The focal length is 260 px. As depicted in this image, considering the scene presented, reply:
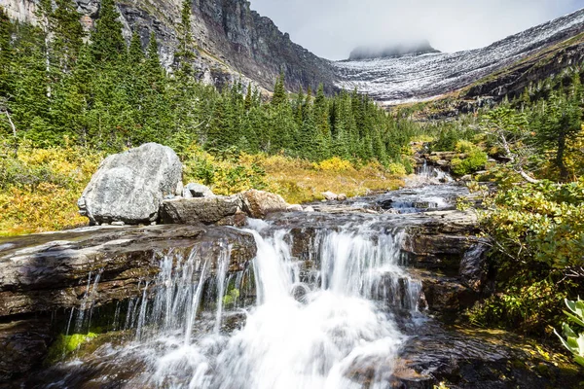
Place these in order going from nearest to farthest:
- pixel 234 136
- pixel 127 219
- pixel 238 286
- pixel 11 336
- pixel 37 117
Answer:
pixel 11 336 < pixel 238 286 < pixel 127 219 < pixel 37 117 < pixel 234 136

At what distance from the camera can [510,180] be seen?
7934 mm

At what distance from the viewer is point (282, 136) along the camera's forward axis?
4441 cm

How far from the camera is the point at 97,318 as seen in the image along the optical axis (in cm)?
634

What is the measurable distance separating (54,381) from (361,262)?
8.16 m

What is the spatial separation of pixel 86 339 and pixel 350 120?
58.8 m

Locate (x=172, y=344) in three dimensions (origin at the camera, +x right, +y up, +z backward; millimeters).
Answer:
(-2866, -3615, -6281)

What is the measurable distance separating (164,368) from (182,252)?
2.70m

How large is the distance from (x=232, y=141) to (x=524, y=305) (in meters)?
36.4

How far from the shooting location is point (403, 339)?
5738mm

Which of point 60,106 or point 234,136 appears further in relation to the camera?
point 234,136

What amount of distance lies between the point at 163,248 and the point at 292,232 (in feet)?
15.7

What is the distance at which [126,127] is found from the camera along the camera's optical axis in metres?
20.8

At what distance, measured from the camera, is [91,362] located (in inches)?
221

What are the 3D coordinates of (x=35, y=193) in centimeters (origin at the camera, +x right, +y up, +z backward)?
(-1194, 7, -1216)

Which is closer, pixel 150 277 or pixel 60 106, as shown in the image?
pixel 150 277

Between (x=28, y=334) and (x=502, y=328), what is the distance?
9.71m

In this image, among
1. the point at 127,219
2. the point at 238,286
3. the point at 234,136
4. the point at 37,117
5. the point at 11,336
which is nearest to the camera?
the point at 11,336

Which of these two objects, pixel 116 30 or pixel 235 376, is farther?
pixel 116 30

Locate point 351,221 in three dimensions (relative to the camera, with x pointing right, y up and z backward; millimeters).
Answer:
(2733, -1222, -11930)

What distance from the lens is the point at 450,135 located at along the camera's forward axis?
72.6 m

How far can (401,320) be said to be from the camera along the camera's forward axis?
669 cm

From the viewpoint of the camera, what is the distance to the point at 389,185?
123 feet
